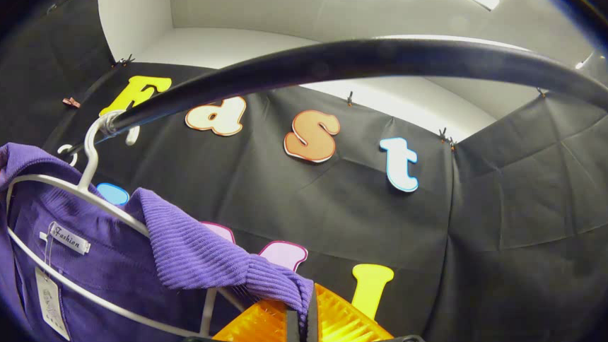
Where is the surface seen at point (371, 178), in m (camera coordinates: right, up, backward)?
(0.253, -0.030, -0.822)

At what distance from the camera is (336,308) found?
0.10 meters

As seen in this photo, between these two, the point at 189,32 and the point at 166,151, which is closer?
the point at 166,151

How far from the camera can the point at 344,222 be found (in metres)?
0.71

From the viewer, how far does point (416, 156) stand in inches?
37.09

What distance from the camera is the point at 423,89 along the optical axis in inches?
68.21

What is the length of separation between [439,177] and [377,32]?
1.50 meters

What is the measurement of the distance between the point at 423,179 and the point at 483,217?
13.19 inches

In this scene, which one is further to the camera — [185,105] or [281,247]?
[281,247]

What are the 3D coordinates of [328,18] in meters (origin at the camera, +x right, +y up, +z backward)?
(0.212, 1.504, -1.524)

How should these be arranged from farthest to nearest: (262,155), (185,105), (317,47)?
(262,155)
(185,105)
(317,47)

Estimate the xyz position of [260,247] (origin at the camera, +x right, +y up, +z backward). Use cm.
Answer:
(-12.6, -25.1, -61.4)

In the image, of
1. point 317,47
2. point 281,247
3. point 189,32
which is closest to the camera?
point 317,47

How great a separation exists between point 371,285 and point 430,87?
2.04 metres

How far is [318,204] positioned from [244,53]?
146.1cm

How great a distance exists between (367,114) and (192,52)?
1.43 meters

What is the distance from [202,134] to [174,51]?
1.31 metres

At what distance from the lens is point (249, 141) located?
772 mm

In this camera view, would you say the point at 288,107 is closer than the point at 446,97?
Yes

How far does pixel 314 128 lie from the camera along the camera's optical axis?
2.841ft

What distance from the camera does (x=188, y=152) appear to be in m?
0.69

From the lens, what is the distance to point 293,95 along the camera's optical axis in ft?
3.06

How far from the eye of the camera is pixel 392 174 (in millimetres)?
847
